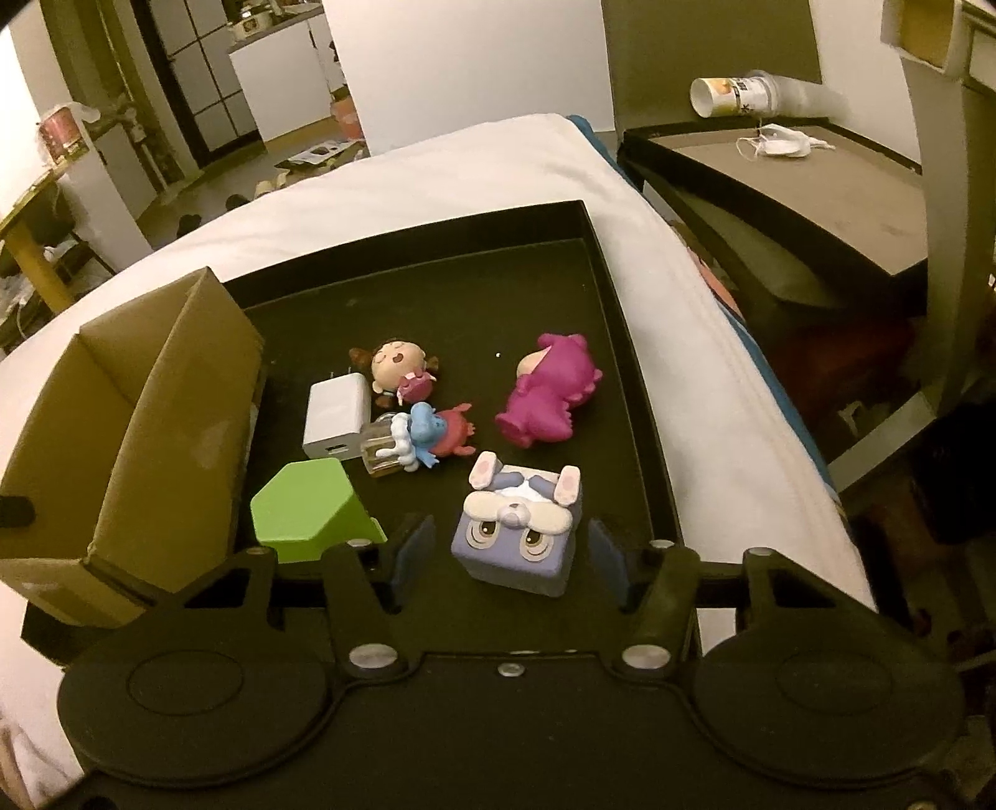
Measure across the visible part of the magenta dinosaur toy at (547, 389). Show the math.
True size ≈ 3.3 cm
Endpoints: (519, 374), (578, 406)
Apparent size = √((578 - 519)² + (406 - 374)²) = 67 px
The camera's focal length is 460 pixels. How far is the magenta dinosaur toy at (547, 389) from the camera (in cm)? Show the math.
Depth = focal length · true size / apparent size = 460 · 3.3 / 67 = 22.7 cm
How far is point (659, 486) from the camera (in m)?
0.19
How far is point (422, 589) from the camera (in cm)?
19.7
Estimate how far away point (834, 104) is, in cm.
48.8
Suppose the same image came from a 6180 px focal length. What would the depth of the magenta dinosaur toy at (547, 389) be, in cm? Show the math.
Depth = focal length · true size / apparent size = 6180 · 3.3 / 67 = 304.4 cm
